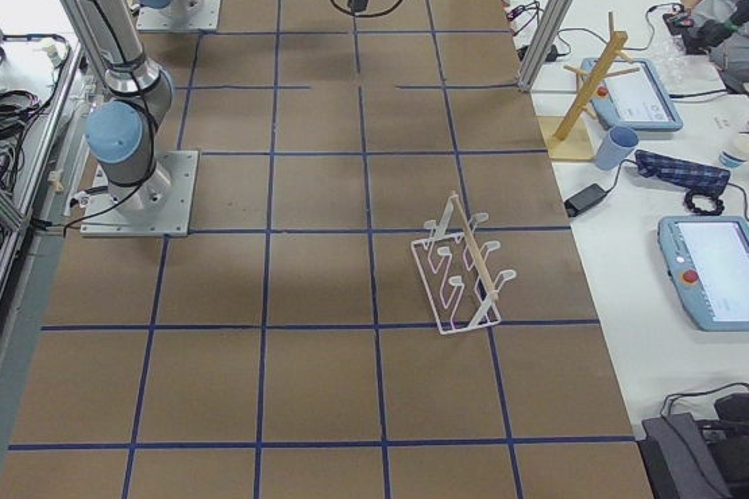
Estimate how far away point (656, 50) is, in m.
1.60
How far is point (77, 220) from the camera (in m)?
1.19
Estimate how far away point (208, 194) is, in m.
1.24
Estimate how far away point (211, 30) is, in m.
1.54
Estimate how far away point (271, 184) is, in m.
1.25
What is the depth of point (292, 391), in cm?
99.8
